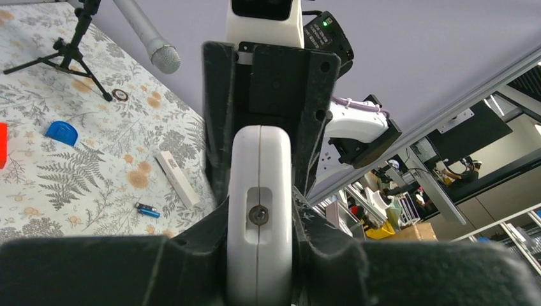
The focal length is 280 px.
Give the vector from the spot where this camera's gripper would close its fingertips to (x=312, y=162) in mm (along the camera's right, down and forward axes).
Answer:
(30, -14, 43)

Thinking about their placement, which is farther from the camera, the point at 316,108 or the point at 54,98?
the point at 54,98

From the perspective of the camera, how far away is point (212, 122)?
7.14 inches

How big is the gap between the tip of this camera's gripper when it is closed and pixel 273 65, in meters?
0.098

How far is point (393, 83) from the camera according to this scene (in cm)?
81.2

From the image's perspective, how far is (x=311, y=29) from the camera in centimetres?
26.7

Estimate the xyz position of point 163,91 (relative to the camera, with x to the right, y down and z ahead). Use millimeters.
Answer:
(-338, -201, 854)

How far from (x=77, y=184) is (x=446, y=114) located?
37.77 inches

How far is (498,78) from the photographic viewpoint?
2.471 ft

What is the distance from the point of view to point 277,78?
0.203 meters

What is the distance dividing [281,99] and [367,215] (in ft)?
4.611

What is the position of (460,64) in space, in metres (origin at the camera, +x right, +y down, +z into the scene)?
(0.530, -0.259, 0.764)

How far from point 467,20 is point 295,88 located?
0.766m

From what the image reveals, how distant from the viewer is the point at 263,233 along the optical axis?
75 millimetres

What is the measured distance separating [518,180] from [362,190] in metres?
4.234

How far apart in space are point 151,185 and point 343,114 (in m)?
0.447

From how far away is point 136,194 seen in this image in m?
0.572

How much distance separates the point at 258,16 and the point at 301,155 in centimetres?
10.6

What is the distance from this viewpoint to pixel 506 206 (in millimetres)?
3917

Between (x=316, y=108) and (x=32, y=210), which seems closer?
(x=316, y=108)

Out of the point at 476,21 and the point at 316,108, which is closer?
the point at 316,108

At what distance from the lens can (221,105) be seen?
184 millimetres

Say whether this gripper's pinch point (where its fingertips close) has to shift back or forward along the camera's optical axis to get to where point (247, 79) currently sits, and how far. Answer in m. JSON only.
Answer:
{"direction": "forward", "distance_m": 0.061}

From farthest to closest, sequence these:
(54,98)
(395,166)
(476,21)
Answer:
(395,166) → (476,21) → (54,98)

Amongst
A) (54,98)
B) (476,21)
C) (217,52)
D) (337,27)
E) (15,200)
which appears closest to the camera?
(217,52)

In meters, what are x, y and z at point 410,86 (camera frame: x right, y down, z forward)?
(0.413, -0.207, 0.811)

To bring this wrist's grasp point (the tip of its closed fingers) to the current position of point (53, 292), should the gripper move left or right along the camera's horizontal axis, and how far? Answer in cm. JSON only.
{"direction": "left", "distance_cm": 2.2}
